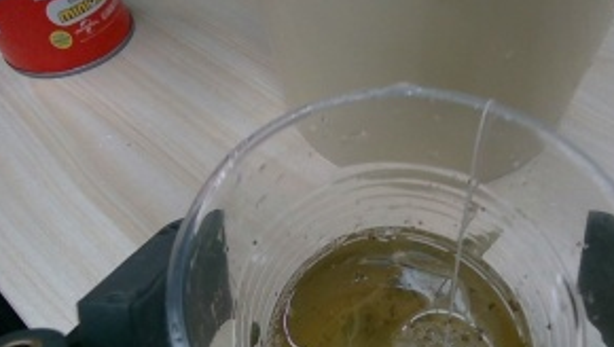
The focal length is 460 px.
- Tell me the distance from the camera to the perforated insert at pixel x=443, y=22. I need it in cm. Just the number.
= 12.0
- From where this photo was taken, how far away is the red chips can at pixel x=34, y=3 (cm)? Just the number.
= 22.7
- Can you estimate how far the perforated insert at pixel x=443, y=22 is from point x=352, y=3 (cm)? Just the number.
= 2.5
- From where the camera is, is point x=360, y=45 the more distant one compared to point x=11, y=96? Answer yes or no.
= No
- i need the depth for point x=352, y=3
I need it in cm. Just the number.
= 12.7
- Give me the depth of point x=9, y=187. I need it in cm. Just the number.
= 21.1
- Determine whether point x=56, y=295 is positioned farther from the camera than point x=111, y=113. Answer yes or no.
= No
